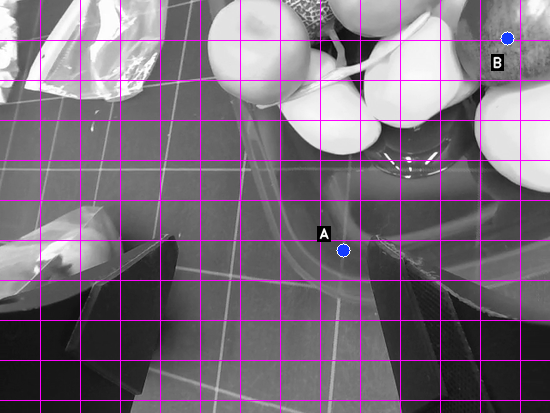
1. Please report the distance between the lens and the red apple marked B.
0.186 meters
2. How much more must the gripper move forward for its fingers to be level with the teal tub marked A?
0.078 meters
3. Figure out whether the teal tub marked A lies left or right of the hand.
Right
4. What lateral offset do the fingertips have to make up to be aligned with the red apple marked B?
0.132 meters right
